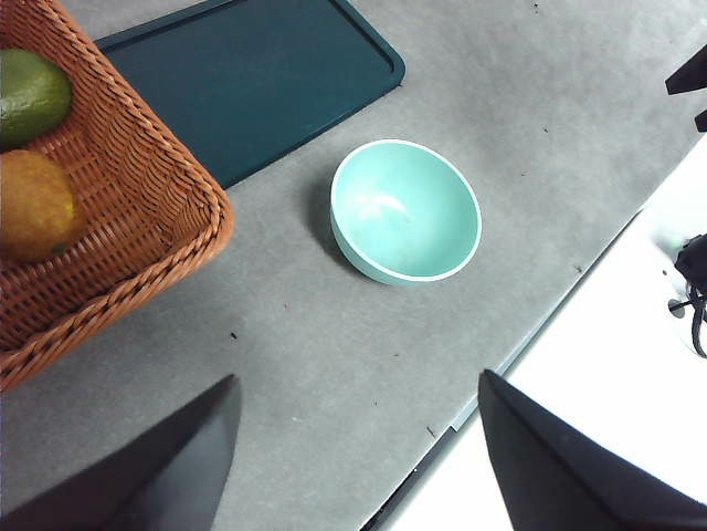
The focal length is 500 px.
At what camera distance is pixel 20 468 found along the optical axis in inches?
11.35

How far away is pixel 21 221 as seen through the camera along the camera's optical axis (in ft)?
0.954

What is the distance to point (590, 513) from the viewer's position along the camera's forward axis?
0.073 meters

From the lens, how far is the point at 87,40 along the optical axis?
0.342 meters

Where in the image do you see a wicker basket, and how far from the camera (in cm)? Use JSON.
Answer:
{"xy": [133, 210], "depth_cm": 36.0}

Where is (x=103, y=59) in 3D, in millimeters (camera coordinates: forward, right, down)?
(339, -174, -139)

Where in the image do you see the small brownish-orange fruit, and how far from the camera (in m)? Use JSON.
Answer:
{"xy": [35, 205], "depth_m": 0.295}

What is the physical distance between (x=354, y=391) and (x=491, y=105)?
13.32 inches

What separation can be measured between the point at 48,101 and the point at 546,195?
42.5 cm

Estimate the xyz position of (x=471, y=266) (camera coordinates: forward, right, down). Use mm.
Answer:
(441, 96, 0)

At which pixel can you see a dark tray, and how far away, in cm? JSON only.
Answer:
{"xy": [243, 77], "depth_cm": 44.2}

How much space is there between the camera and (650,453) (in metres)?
0.414

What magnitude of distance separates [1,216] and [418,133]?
13.42 inches

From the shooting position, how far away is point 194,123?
408 mm

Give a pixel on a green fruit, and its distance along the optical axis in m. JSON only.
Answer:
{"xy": [31, 94], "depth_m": 0.321}

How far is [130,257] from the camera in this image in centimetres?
34.8

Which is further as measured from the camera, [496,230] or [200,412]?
[496,230]

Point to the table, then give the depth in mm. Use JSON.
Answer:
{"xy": [331, 376], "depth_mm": 363}

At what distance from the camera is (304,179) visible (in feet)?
1.394

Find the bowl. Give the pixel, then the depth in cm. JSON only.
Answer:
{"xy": [405, 210], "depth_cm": 43.6}

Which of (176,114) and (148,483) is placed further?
(176,114)

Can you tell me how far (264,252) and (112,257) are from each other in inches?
4.11

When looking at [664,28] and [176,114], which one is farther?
[664,28]
